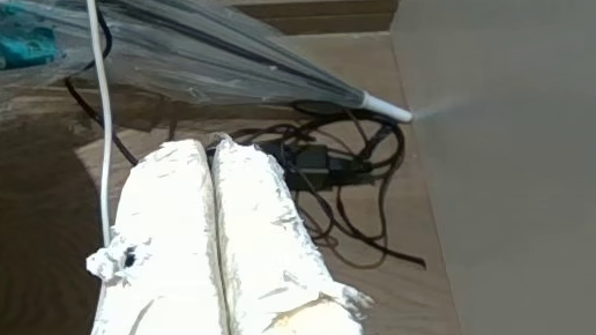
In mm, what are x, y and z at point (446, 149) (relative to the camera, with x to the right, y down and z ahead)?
(138, -16, 770)

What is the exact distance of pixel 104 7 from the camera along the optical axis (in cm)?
76.3

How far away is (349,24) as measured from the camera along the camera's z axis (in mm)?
923

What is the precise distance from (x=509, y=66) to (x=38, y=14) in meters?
0.440

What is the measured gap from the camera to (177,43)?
0.800 metres

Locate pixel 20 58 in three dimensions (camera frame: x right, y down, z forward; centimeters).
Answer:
(-28.2, -11.2, 72.1)

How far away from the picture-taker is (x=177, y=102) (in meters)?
0.878

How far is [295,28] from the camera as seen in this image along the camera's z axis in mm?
919

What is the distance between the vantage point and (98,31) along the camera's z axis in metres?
0.705

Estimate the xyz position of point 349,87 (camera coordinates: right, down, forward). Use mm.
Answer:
(51, -88, 856)

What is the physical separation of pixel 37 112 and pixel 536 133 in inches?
23.48

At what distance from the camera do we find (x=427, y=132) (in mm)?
822

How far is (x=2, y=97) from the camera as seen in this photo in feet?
2.434

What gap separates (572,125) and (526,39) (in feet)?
0.306

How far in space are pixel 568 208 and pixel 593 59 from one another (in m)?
0.099

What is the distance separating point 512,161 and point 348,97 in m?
0.266

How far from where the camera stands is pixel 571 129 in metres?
0.536
